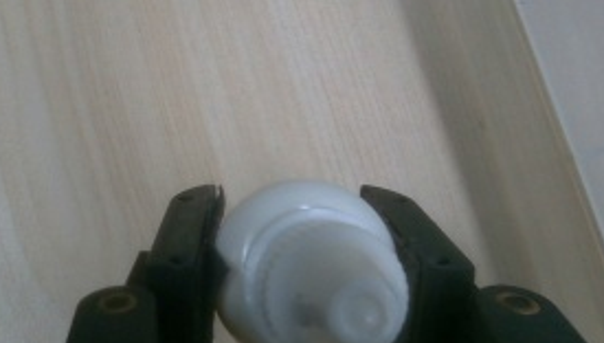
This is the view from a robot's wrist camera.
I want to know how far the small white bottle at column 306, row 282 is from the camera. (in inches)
~2.7 inches
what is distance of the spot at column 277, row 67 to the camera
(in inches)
~5.7 inches
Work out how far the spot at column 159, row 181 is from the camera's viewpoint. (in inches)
~5.4 inches
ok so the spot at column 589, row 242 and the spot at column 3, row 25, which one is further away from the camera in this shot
the spot at column 589, row 242
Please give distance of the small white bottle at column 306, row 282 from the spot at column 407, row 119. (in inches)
~3.6 inches
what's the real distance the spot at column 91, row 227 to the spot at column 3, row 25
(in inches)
~2.6 inches
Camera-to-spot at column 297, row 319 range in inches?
~2.7 inches
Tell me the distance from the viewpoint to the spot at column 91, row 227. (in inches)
~5.2 inches
